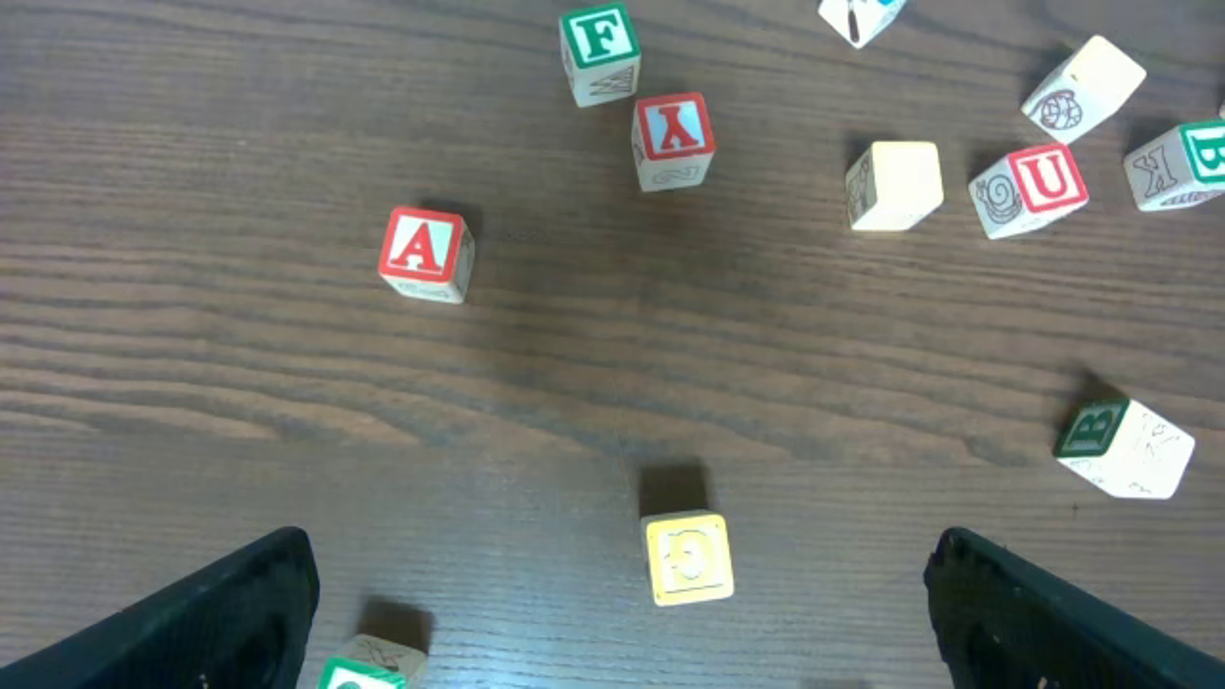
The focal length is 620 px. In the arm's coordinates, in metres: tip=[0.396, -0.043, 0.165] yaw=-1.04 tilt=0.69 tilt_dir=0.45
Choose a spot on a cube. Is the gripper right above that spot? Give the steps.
Cube: pixel (425, 253)
Going straight down, the gripper lands at: (585, 518)
Offset right in the picture ≈ -0.067 m
Offset up in the picture ≈ 0.104 m
Picture right, in the arm's axes = (cos(yaw), sin(yaw)) = (cos(-1.04), sin(-1.04)) = (0.506, -0.862)
Picture up, in the arm's axes = (-sin(yaw), cos(yaw)) = (0.862, 0.506)
Move = offset right × picture right + offset up × picture up = -0.067 × (0.506, -0.862) + 0.104 × (0.862, 0.506) = (0.056, 0.110) m
Goal = tip + move = (0.396, -0.043) + (0.056, 0.110) = (0.452, 0.067) m
Length of the move = √(0.056² + 0.110²) = 0.123 m
Lined up (within 0.02 m)? 0.123 ≥ 0.02, so no
